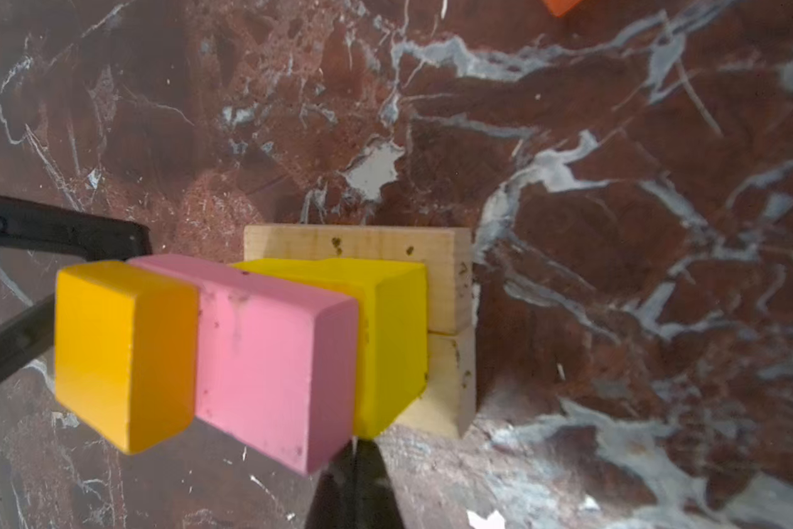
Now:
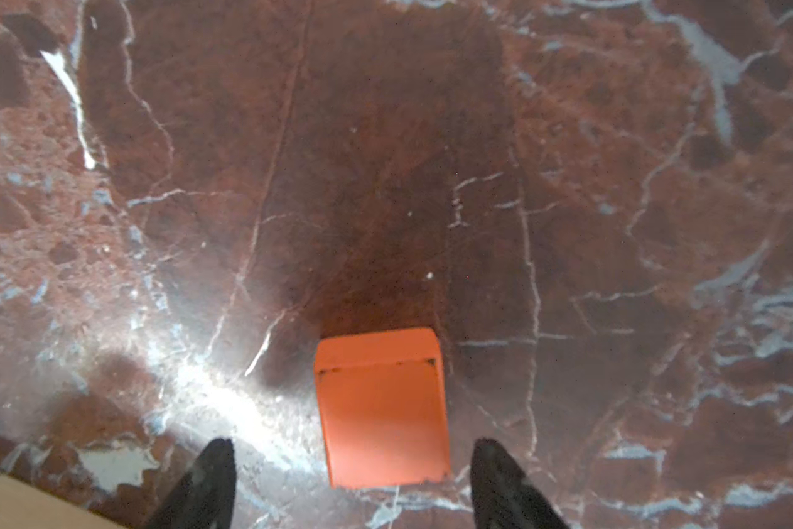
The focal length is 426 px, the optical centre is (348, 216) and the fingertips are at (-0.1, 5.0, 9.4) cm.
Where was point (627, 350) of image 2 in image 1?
out of view
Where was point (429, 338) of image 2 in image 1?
out of view
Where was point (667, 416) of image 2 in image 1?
out of view
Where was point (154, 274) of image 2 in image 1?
out of view
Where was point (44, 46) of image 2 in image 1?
out of view
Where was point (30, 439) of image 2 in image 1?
[312, 185]
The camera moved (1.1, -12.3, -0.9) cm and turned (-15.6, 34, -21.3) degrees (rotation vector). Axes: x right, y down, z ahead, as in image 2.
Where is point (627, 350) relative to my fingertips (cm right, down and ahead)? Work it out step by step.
In image 1: out of view, so can't triangulate
Estimated depth ~ 11.0 cm
Right of the camera ~ 7.2 cm
Down from the camera ~ 3.2 cm
Offset = (right, down, depth) - fingertips = (7.2, 3.2, 11.0) - (-0.1, 5.0, 9.4) = (7.3, -1.8, 1.6) cm
Between the fingers? no
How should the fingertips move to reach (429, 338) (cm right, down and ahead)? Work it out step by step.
In image 1: out of view, so can't triangulate
Estimated depth ~ 10.3 cm
Right of the camera ~ 2.0 cm
Down from the camera ~ 2.8 cm
Offset = (right, down, depth) - fingertips = (2.0, 2.8, 10.3) - (-0.1, 5.0, 9.4) = (2.1, -2.2, 0.9) cm
Between the fingers? no
